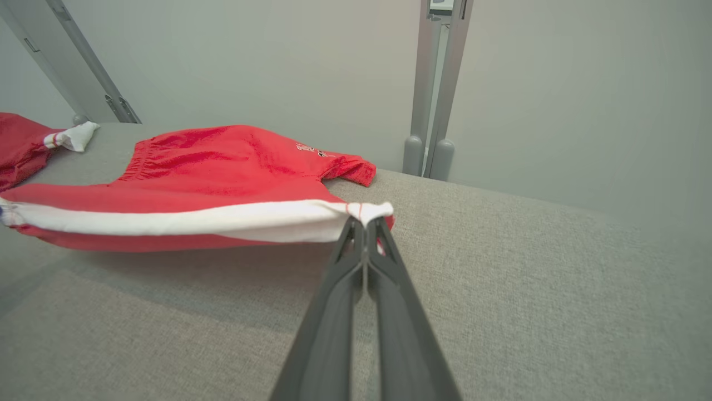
the garment seen at 222,166 further than 500 mm from cam
Answer yes or no.
no
The spot at 100,317 and the garment seen at 222,166: distance in millimetres?
179
camera-to-spot at 288,26 minus camera-to-spot at 491,314 in millimetres?
336
Let me know the depth of the spot at 247,262. Use millimetres.
249
Farther one, the spot at 578,58 or the spot at 522,262?
spot at 578,58
Between the spot at 231,177 and the spot at 100,317, what's closest to the camera?
spot at 100,317
